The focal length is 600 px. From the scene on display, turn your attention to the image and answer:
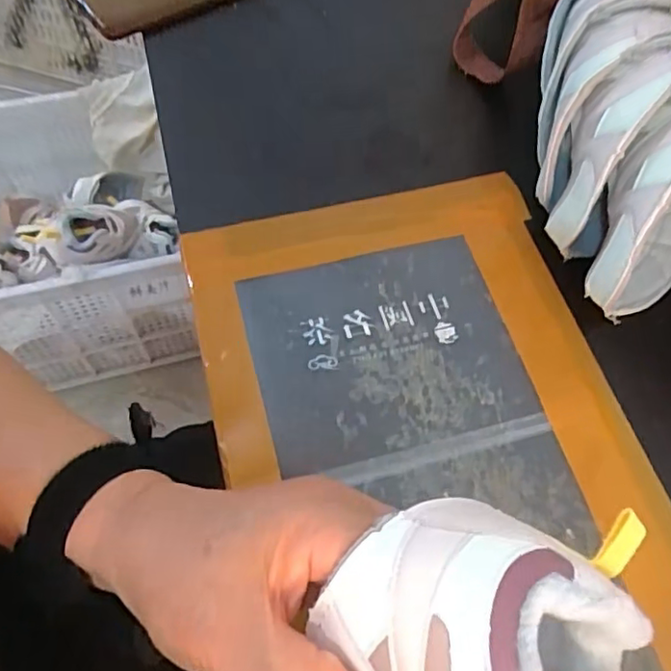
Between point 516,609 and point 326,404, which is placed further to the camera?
point 326,404

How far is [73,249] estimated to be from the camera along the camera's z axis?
93.6cm

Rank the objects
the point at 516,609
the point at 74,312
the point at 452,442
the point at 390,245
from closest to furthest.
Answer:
the point at 516,609 → the point at 452,442 → the point at 390,245 → the point at 74,312

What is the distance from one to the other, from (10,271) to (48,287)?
0.583 feet

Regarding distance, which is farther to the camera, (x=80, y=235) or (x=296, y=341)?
(x=80, y=235)

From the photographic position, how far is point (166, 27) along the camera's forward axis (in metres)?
0.457

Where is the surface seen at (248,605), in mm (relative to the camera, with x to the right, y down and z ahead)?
(-28, 88, 206)

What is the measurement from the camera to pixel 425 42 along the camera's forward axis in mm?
483

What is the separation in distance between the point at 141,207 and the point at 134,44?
1.574 ft

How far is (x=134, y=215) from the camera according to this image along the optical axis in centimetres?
100.4

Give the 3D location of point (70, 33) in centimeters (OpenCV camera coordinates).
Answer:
(-58.2, -66.7, 130.8)

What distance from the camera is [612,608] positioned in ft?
0.601

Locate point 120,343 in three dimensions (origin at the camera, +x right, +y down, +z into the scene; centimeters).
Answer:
(-35.7, 1.1, 102.5)

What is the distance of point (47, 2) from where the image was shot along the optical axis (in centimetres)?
127.1

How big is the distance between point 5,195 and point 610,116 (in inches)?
44.92

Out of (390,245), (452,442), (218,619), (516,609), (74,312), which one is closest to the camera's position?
(516,609)

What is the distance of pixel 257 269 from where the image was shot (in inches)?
14.14

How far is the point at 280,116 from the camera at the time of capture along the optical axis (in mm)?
447

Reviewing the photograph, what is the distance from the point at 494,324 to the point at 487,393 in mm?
45

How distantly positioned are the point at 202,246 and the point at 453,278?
5.98 inches

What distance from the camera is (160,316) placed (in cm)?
99.4

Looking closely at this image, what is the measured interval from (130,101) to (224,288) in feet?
2.664

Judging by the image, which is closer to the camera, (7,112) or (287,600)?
(287,600)
